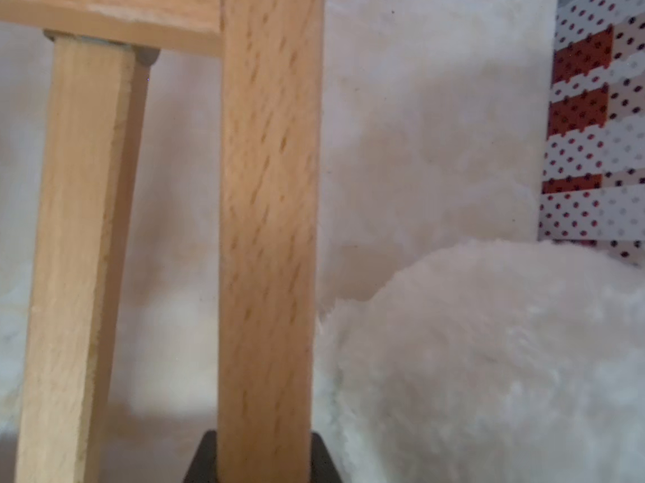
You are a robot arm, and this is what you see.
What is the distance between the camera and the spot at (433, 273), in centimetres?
It's about 12.2 centimetres away.

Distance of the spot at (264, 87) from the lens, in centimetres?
Depth: 6.8 centimetres.

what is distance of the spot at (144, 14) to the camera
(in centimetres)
The camera is 6.8 centimetres from the spot at (144, 14).

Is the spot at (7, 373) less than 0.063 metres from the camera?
No

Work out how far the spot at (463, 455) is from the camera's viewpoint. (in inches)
Maybe 4.0 inches.

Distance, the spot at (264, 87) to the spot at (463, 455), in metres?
approx 0.093 metres

